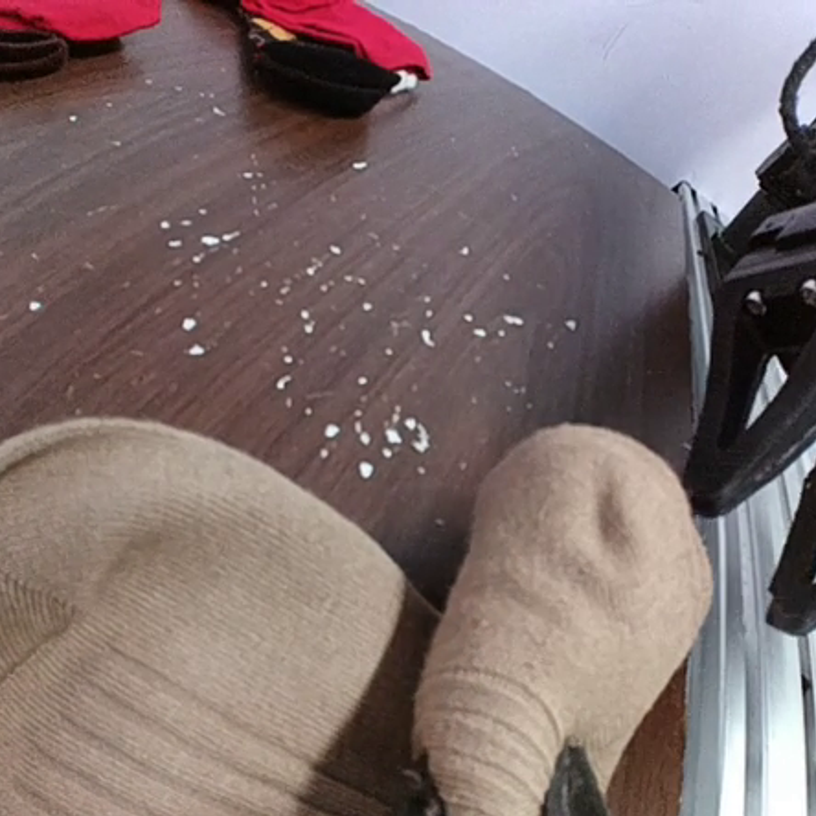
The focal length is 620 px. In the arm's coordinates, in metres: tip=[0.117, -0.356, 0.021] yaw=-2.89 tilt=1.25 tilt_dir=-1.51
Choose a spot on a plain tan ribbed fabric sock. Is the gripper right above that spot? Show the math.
Plain tan ribbed fabric sock: at (581, 592)
Where the gripper would land: (500, 775)
Offset right in the image ~ 0.001 m
Offset up in the image ~ 0.024 m
Image right, in the arm's axes = (cos(yaw), sin(yaw)) = (cos(-2.89), sin(-2.89)) = (-0.969, -0.249)
Image up, in the arm's axes = (-sin(yaw), cos(yaw)) = (0.249, -0.969)
Move = offset right * image right + offset up * image up = 0.001 * (-0.969, -0.249) + 0.024 * (0.249, -0.969) = (0.005, -0.024) m
New position = tip + move = (0.117, -0.356) + (0.005, -0.024) = (0.122, -0.380) m
Distance to move = sqrt(0.005**2 + (-0.024)**2) = 0.025 m
Lined up (within 0.02 m)? 0.025 >= 0.02, so no
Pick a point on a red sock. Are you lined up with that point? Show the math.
Red sock: at (340, 22)
Where the gripper would land: (500, 775)
Offset right in the image ~ -0.123 m
Offset up in the image ~ 0.392 m
Image right, in the arm's axes = (cos(yaw), sin(yaw)) = (cos(-2.89), sin(-2.89)) = (-0.969, -0.249)
Image up, in the arm's axes = (-sin(yaw), cos(yaw)) = (0.249, -0.969)
Move = offset right * image right + offset up * image up = -0.123 * (-0.969, -0.249) + 0.392 * (0.249, -0.969) = (0.217, -0.349) m
New position = tip + move = (0.117, -0.356) + (0.217, -0.349) = (0.334, -0.705) m
Distance to move = sqrt(0.217**2 + (-0.349)**2) = 0.411 m
Lined up (within 0.02 m)? 0.411 >= 0.02, so no
